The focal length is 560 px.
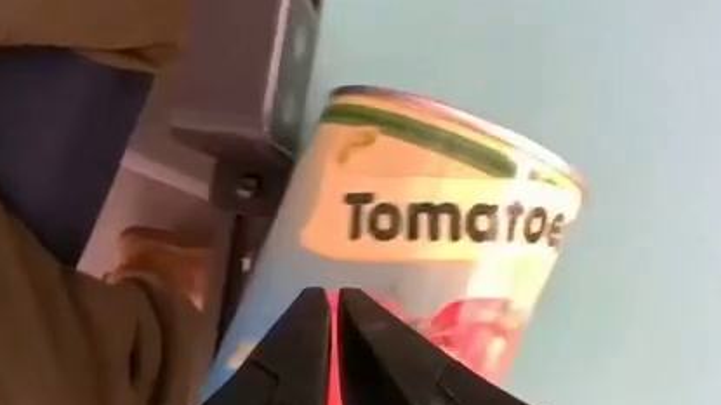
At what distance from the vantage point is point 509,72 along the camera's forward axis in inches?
7.26

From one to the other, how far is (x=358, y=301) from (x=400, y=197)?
1.33 inches

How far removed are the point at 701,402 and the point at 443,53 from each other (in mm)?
133

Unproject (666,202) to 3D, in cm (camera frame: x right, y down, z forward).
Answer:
(9.2, 0.0, 18.4)

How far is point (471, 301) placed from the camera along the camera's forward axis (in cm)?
12.7

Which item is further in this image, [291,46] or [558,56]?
[558,56]

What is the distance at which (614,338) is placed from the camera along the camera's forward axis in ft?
0.60

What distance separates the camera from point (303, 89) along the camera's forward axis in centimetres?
16.9

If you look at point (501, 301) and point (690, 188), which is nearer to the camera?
point (501, 301)

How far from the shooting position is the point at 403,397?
0.07 m

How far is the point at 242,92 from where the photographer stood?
0.14 meters

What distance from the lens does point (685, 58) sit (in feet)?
0.61

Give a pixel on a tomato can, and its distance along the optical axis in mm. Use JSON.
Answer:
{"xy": [449, 226], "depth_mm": 124}

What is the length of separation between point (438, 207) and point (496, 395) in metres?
0.06

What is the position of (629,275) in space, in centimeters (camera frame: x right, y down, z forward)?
(8.2, 2.3, 18.3)

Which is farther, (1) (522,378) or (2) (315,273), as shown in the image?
(1) (522,378)

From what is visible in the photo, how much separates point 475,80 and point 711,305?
9.9 cm

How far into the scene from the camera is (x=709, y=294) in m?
0.18
